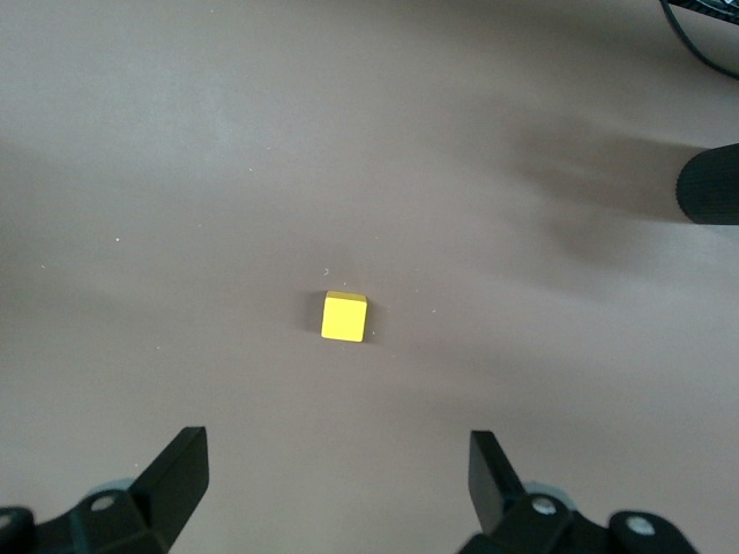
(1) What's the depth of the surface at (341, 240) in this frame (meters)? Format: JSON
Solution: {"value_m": 0.568}
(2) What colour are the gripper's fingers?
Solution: Black.
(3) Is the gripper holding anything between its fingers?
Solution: No, there is nothing between its fingers.
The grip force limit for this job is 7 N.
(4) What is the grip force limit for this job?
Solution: 7 N.
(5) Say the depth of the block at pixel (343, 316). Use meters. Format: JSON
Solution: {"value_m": 0.544}
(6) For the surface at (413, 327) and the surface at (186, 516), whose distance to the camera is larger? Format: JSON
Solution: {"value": "surface at (413, 327)"}
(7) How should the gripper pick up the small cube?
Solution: Grip it gently by opposite sides.
